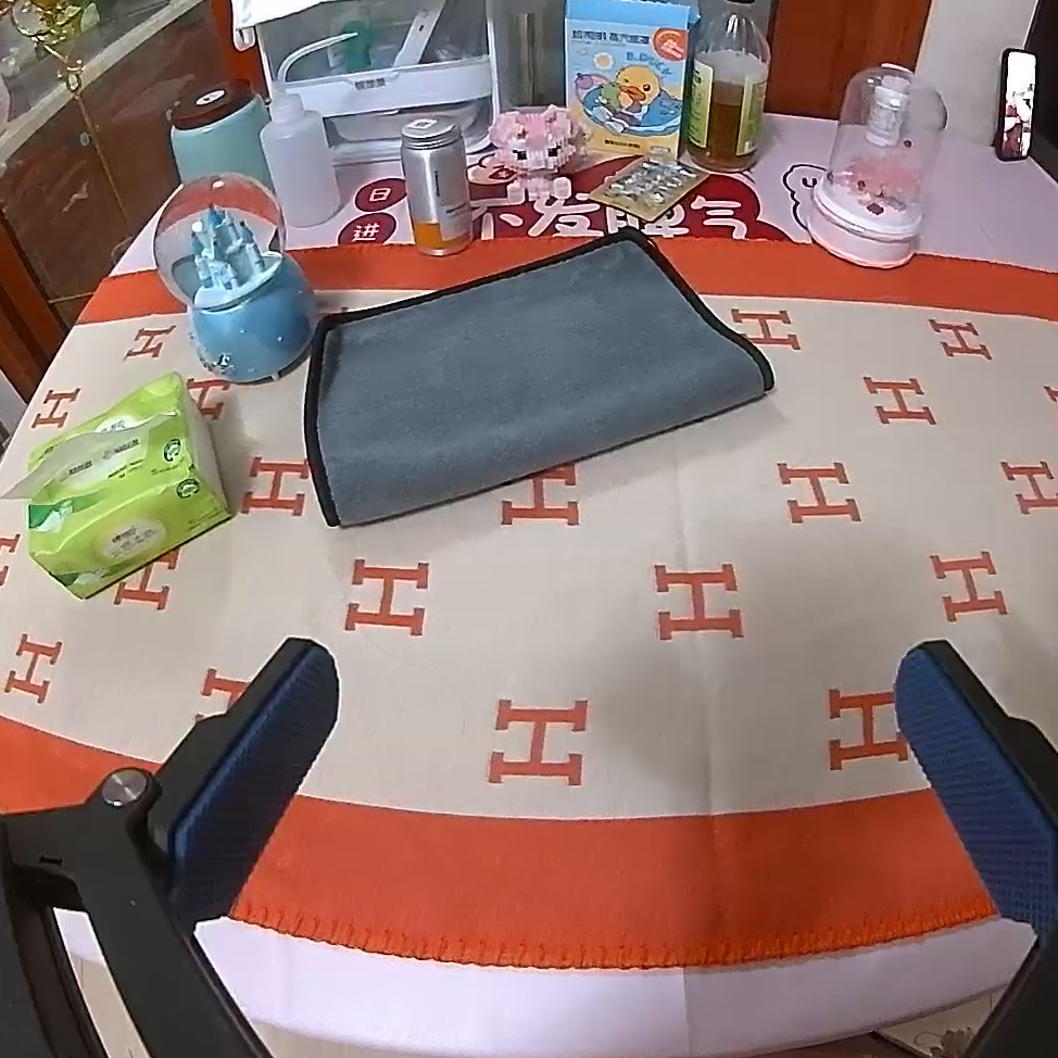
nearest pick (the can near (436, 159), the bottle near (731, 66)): can
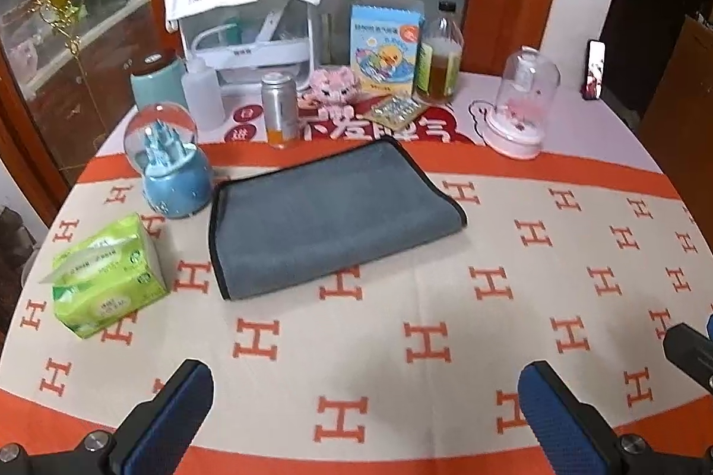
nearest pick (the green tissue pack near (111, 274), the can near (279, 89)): green tissue pack
